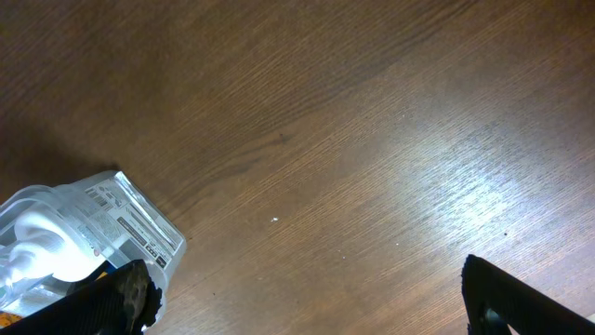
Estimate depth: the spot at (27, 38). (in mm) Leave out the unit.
266
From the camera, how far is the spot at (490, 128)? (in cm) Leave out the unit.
29.5
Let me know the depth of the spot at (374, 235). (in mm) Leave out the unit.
322
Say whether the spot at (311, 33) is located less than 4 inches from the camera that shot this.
No
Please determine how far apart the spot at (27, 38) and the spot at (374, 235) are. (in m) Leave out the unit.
0.378
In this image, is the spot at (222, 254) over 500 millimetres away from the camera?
No
